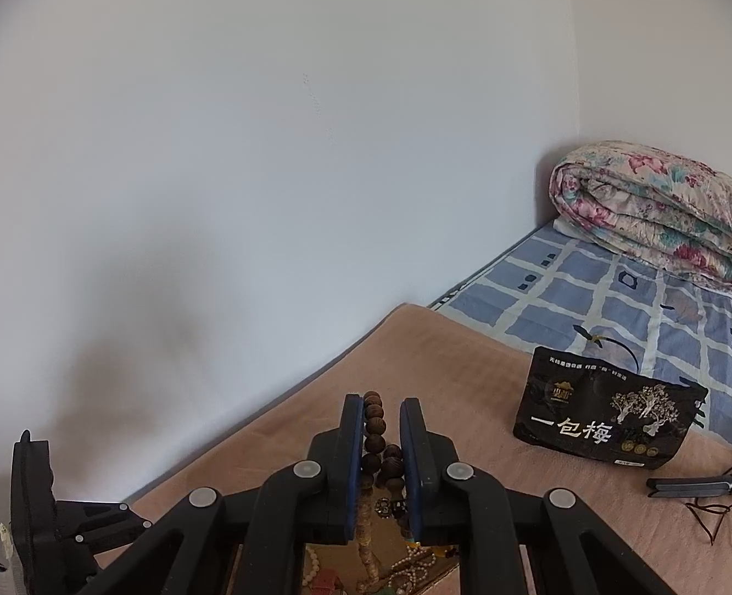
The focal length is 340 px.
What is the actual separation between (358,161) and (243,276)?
230 mm

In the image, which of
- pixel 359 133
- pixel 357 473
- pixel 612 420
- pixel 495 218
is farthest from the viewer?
pixel 495 218

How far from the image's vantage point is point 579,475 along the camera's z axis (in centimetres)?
32.0

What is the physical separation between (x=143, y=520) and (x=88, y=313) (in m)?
0.228

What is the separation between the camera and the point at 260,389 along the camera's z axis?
485 mm

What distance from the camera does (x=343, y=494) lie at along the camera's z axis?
7.1 centimetres

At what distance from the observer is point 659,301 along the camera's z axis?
594 millimetres

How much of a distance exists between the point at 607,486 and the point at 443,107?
2.144 feet

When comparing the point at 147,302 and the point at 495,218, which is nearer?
the point at 147,302

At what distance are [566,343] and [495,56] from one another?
0.635m

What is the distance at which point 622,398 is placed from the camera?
28.7 cm

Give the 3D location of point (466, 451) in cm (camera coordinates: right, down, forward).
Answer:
(12.8, 19.6, 38.8)

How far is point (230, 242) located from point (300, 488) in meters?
0.364

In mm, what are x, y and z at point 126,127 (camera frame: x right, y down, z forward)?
(-244, -176, 247)

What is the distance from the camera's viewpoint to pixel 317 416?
0.465 m

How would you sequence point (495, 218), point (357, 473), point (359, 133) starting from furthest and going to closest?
point (495, 218), point (359, 133), point (357, 473)

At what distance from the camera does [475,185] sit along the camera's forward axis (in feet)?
2.246

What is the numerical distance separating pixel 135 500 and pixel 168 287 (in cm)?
35.0

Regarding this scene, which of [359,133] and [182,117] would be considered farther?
[359,133]

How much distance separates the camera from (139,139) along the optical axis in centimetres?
26.2

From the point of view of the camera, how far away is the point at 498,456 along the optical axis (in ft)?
1.223

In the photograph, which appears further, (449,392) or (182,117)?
(449,392)

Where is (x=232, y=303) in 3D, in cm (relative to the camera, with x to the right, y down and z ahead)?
(-17.2, 0.6, 41.2)
